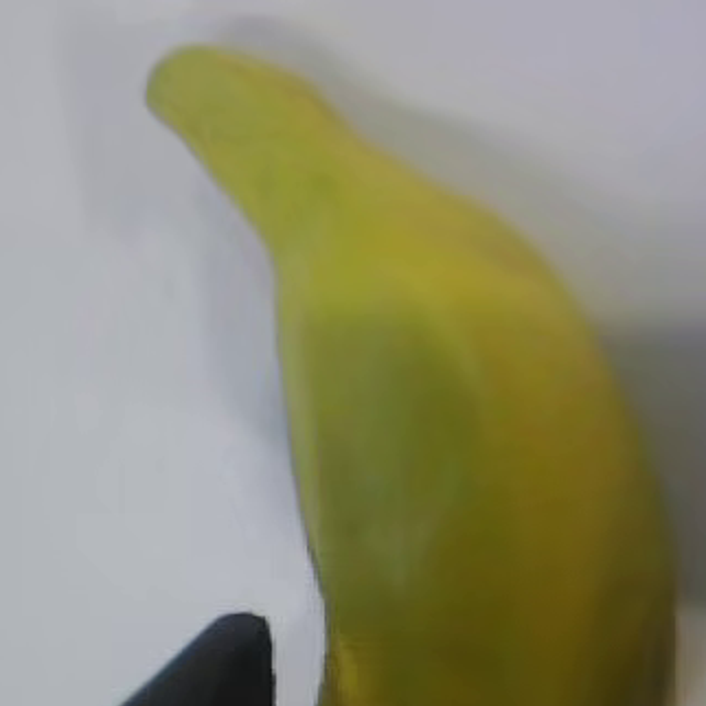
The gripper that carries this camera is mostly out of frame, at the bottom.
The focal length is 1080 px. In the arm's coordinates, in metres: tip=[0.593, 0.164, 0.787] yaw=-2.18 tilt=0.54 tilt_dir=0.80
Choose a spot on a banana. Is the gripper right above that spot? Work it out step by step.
Banana: pixel (454, 573)
Where the gripper would land: (519, 688)
Error right in the picture: about 0.004 m
Error up in the picture: about 0.022 m
Picture right, in the arm's axes = (cos(yaw), sin(yaw)) = (cos(-2.18), sin(-2.18)) = (-0.572, -0.820)
Picture up, in the arm's axes = (-sin(yaw), cos(yaw)) = (0.820, -0.572)
Move = error right * picture right + error up * picture up = 0.004 * (-0.572, -0.820) + 0.022 * (0.820, -0.572) = (0.016, -0.016) m
Target = tip + move = (0.593, 0.164) + (0.016, -0.016) = (0.609, 0.148) m
Length of the move = sqrt(0.016^2 + (-0.016)^2) = 0.023 m
Lined up (within 0.02 m)? 0.023 >= 0.02, so no
